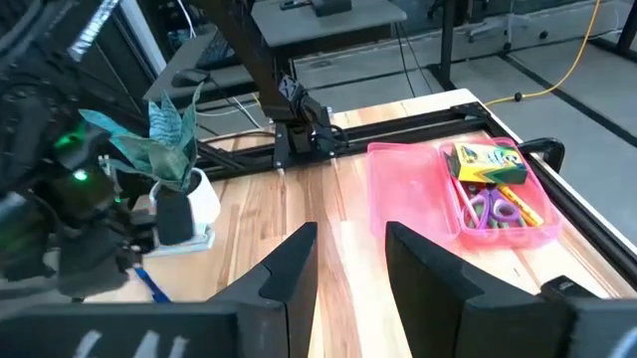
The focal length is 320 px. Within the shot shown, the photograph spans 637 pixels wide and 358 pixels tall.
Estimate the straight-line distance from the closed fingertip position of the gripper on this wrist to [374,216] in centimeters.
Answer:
42.3

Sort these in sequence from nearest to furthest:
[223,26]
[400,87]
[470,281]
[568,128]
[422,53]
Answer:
1. [470,281]
2. [223,26]
3. [568,128]
4. [400,87]
5. [422,53]

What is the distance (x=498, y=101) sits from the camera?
2.34 m

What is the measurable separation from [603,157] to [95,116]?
2239 mm

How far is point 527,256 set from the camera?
426mm

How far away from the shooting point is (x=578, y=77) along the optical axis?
2.42m

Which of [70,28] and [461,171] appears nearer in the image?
[70,28]

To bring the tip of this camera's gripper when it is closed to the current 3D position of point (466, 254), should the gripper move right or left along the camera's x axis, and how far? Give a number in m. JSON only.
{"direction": "right", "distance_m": 0.185}

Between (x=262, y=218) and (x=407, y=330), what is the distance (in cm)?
49.9

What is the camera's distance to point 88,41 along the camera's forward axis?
0.25 metres

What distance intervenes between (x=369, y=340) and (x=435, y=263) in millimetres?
347

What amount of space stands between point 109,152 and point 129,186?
0.09m

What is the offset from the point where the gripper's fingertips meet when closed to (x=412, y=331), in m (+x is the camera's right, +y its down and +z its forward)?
(0.012, 0.021, -0.026)

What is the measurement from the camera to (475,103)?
0.70 metres

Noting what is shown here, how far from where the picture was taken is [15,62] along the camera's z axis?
208 millimetres

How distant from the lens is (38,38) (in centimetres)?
22.1

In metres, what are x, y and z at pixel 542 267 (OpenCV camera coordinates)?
(0.280, 0.113, 0.410)

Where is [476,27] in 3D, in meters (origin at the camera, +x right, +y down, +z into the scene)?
(1.540, -1.544, 3.253)

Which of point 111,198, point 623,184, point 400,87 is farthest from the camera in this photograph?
point 400,87

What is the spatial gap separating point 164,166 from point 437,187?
43.8 centimetres

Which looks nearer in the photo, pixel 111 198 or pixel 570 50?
pixel 111 198

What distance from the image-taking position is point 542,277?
39.9 centimetres

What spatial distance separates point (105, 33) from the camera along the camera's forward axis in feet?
8.29

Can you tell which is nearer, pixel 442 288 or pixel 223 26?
pixel 442 288

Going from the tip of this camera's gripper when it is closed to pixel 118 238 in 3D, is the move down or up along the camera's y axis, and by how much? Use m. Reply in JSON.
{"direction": "down", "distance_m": 0.032}

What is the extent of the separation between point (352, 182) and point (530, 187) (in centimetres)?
28.8

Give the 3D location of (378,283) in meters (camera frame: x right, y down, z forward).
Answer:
(0.072, 0.140, 0.431)
